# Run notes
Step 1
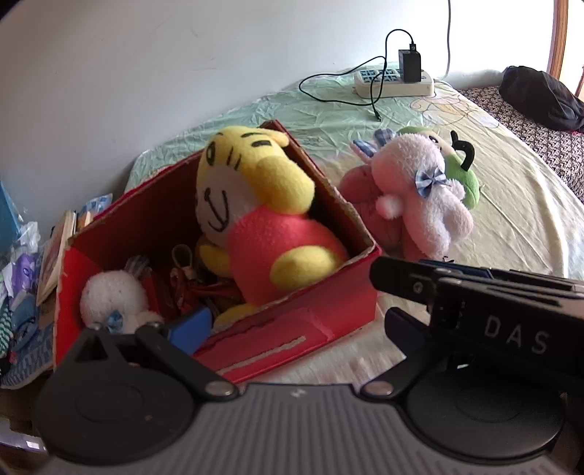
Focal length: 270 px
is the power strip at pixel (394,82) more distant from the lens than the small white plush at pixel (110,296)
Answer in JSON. {"estimate": true}
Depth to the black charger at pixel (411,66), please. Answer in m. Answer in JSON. {"estimate_m": 0.409}
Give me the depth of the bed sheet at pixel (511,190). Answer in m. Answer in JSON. {"estimate_m": 0.295}
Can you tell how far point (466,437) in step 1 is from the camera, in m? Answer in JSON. {"estimate_m": 0.038}
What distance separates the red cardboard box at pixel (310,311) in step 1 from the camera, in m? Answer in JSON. {"estimate_m": 0.169}
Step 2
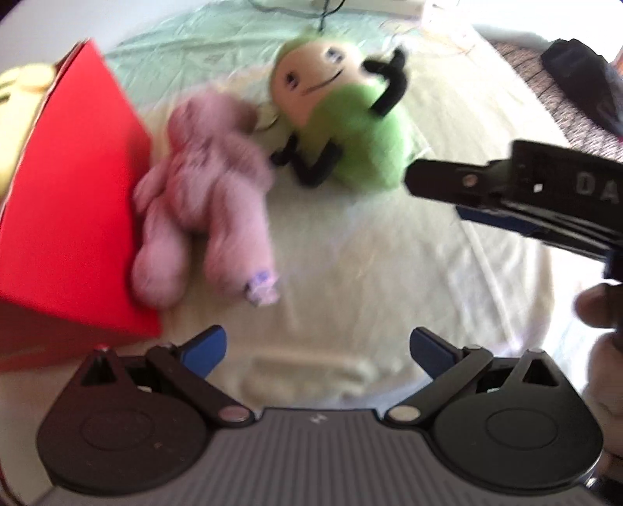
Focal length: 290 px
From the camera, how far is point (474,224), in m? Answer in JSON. {"estimate_m": 0.188}
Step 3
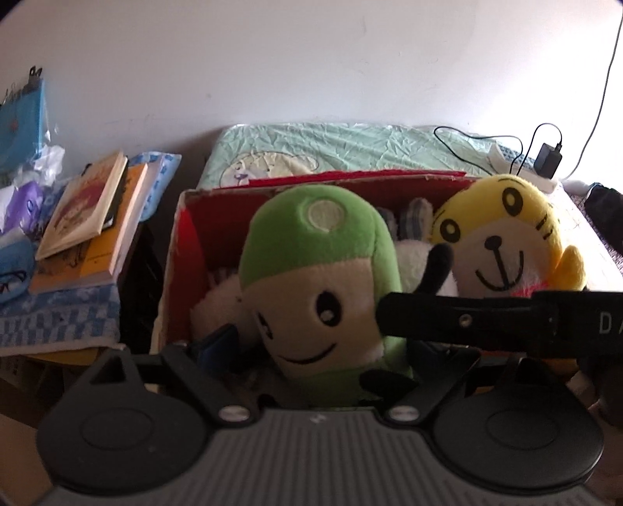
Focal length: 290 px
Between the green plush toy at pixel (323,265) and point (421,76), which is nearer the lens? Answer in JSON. {"estimate": "green plush toy at pixel (323,265)"}
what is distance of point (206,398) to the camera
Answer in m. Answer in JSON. {"estimate_m": 0.063}
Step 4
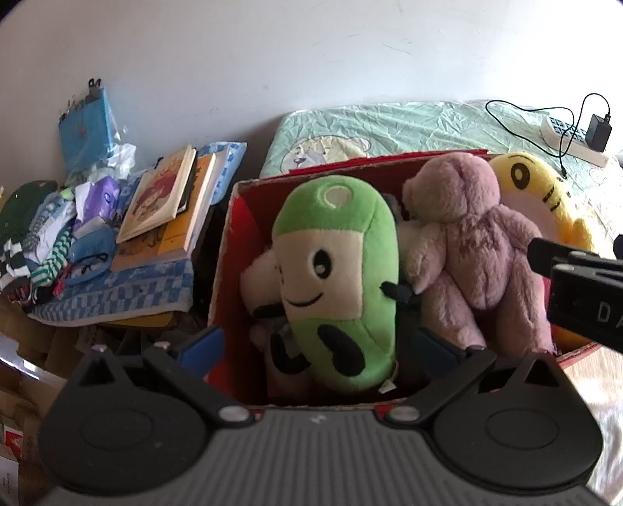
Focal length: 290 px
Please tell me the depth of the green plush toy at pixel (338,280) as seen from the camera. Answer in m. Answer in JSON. {"estimate_m": 0.140}
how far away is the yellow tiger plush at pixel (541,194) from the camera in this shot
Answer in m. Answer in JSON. {"estimate_m": 0.155}
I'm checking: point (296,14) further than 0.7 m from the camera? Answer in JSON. {"estimate": false}
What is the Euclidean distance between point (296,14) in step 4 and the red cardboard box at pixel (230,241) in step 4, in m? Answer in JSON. {"estimate_m": 0.485}
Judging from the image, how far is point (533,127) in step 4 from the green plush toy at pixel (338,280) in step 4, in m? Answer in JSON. {"estimate_m": 0.599}
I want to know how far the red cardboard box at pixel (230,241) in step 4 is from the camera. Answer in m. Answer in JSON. {"estimate_m": 0.213}
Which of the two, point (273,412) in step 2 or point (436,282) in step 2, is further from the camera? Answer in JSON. {"estimate": "point (436,282) in step 2"}
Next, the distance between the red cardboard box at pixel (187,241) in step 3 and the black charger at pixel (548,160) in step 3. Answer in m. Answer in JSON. {"estimate_m": 0.618}
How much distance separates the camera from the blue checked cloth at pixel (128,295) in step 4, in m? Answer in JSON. {"estimate_m": 0.379}
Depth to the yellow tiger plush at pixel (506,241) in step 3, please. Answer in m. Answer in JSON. {"estimate_m": 0.166}
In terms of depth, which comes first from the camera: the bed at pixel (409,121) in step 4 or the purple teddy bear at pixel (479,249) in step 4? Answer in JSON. {"estimate": "purple teddy bear"}
